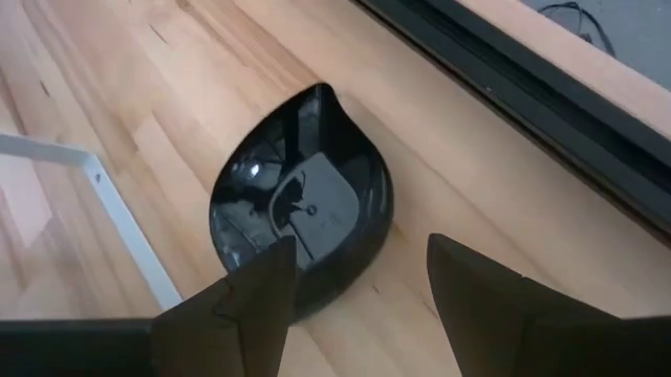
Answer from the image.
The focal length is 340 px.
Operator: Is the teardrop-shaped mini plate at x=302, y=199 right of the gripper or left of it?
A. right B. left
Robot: B
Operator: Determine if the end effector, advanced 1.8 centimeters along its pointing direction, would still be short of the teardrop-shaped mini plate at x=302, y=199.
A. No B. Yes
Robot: B
